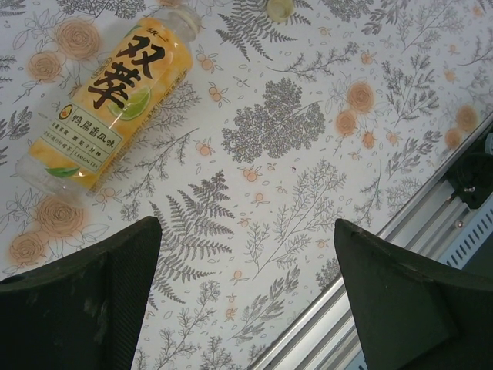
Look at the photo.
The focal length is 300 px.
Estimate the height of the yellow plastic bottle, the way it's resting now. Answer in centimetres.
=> 6.3 cm
